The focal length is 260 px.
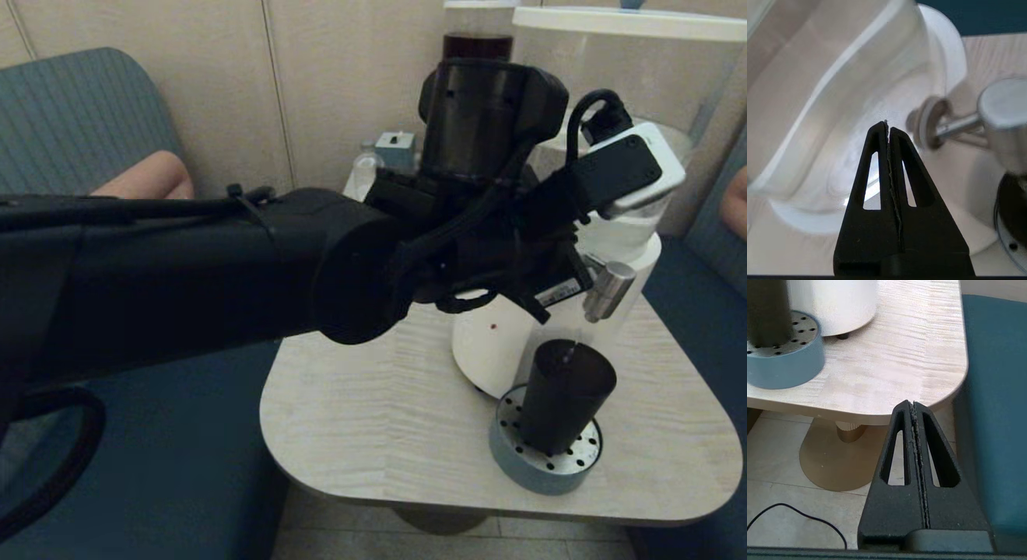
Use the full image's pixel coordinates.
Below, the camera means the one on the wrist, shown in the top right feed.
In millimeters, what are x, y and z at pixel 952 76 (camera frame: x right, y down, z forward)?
(41, -40, 170)

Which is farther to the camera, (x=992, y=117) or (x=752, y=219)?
(x=752, y=219)

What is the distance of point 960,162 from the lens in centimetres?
19.9

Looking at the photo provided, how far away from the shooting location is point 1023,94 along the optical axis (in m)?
0.104

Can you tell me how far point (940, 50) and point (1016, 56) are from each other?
0.987ft

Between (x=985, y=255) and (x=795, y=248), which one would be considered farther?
(x=795, y=248)

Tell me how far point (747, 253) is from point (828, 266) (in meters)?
0.266

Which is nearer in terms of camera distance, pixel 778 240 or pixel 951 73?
pixel 951 73

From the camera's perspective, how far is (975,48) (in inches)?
18.77

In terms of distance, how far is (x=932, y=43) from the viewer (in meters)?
0.191

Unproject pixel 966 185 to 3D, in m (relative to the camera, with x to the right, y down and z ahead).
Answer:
(0.063, 0.036, 0.212)

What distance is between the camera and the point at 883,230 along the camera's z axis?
0.079 meters

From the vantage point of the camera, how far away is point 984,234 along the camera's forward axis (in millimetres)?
288

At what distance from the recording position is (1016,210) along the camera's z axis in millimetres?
203

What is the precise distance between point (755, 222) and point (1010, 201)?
0.605 meters

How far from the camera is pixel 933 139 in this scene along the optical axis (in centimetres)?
15.4

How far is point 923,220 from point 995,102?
0.189 ft

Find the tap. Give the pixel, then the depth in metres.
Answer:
(1012, 119), 0.102 metres
